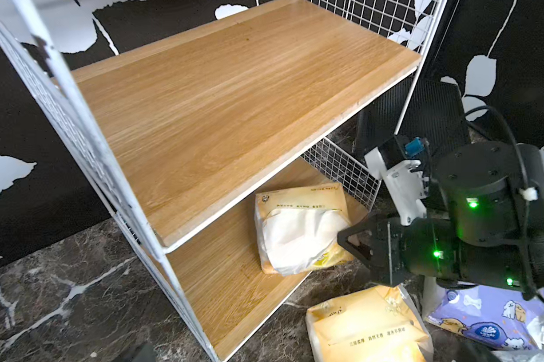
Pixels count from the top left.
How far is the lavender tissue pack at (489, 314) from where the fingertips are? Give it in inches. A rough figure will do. 14in
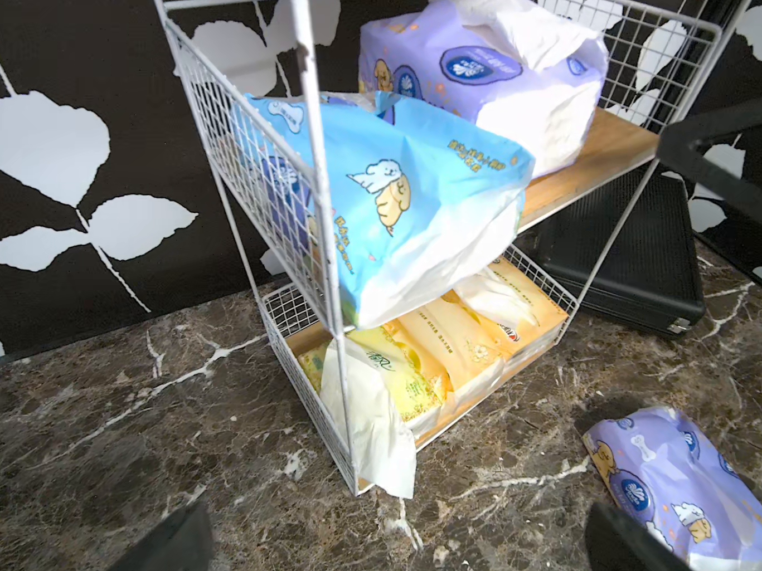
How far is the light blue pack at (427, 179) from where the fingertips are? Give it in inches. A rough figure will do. 5in
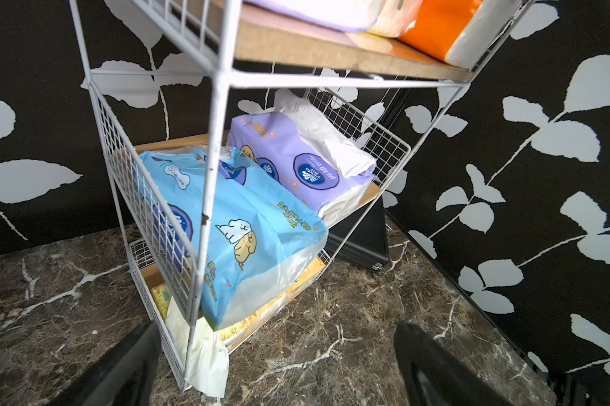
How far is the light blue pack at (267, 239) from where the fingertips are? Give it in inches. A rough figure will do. 3in
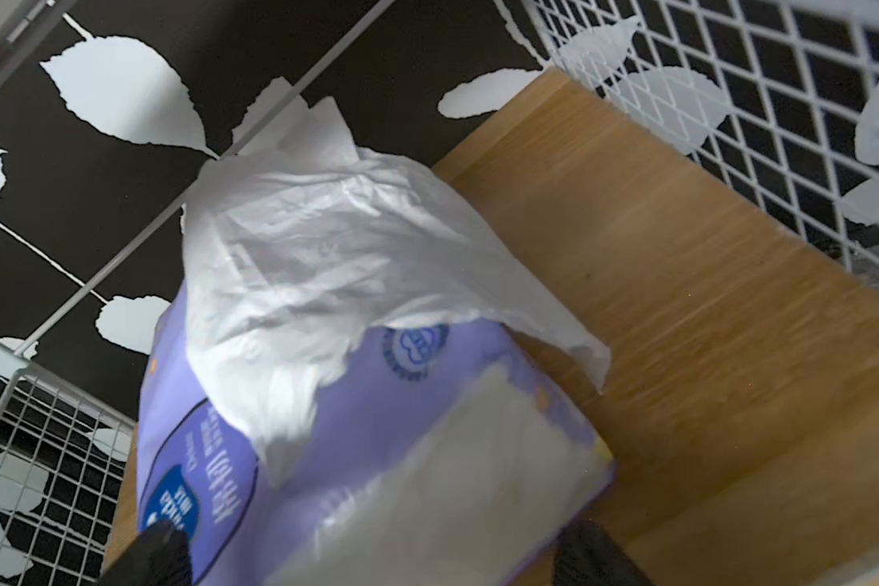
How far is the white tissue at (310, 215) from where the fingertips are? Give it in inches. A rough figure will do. 3in
